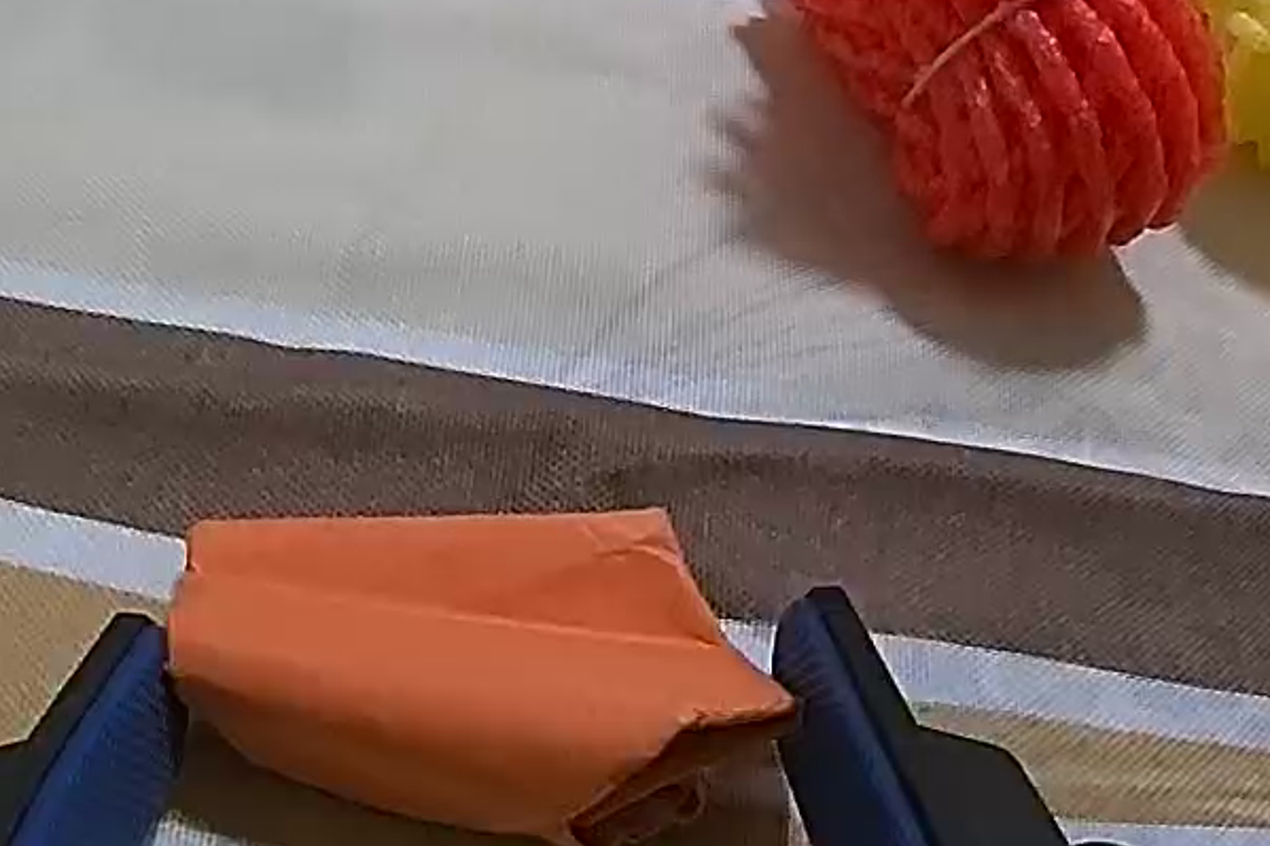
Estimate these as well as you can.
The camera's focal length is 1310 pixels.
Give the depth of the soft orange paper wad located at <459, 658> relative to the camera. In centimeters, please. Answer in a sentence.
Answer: The soft orange paper wad located at <459, 658> lies at roughly 11.2 centimeters from the camera.
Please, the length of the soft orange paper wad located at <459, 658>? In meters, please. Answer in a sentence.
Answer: Physically, the soft orange paper wad located at <459, 658> is about 0.053 meters in length.
